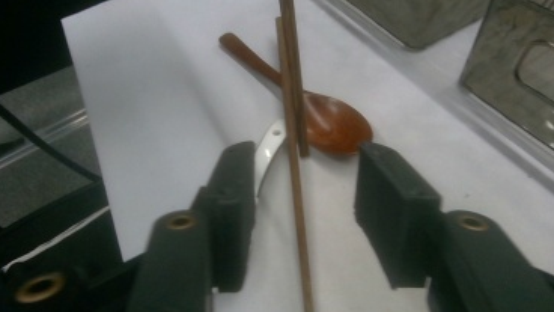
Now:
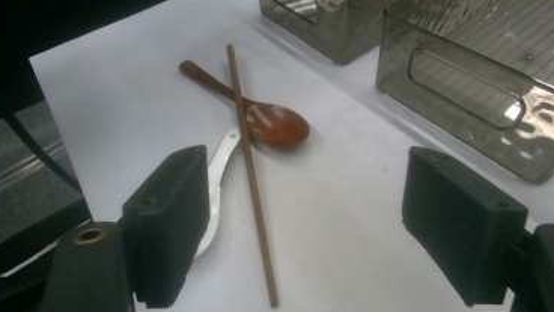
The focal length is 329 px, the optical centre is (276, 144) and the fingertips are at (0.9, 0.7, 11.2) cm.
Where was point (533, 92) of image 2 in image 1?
out of view
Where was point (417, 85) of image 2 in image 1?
[525, 88]
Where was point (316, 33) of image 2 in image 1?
[387, 8]
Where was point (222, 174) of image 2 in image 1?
[261, 179]
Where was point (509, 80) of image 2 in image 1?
out of view
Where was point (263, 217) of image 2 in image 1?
[306, 239]
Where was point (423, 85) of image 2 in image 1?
[534, 89]
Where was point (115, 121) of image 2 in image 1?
[144, 100]
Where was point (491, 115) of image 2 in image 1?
out of view
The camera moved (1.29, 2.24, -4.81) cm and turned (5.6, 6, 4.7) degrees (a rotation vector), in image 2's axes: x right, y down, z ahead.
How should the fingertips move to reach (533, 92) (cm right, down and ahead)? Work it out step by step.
In image 1: out of view, so can't triangulate
Depth ≈ 18.9 cm
Right of the camera ≈ 15.0 cm
Down from the camera ≈ -3.0 cm
From the fingertips = (right, down, depth) - fingertips = (15.0, -3.0, 18.9) - (0.9, 0.7, 11.2) = (14.1, -3.7, 7.7) cm
If I closed now, would that point be between the fingertips? no
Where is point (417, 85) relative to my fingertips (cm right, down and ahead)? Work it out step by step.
In image 1: (525, 88)
Lens distortion: small
Corrected for the turn = (525, 88) rotated by (-5.6, -6, -4.7) degrees = (468, 106)
Shift in x = 468 - 417 = 51 px
Pixels from centre = 468 - 276 = 192 px
Depth = (focal length · move right - pixels from centre · move ahead) / shift = (329 · 1.29 - 192 · (-4.81)) / 51 = (424.41 - (-923.52)) / 51 = 1347.93 / 51 = 26.4 cm
Right of the camera ≈ 11.5 cm
Down from the camera ≈ -4.9 cm
From the fingertips = (right, down, depth) - fingertips = (11.5, -4.9, 26.4) - (0.9, 0.7, 11.2) = (10.6, -5.6, 15.2) cm
If I closed now, would that point be between the fingertips? no
